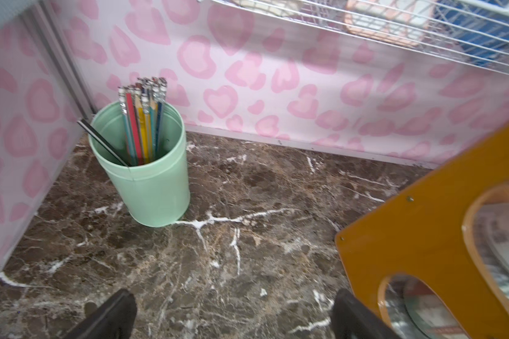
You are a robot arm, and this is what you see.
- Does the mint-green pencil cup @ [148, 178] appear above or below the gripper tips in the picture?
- Above
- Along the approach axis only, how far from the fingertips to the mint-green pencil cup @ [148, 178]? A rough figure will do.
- 140mm
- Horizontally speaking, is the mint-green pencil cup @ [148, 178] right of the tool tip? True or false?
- False
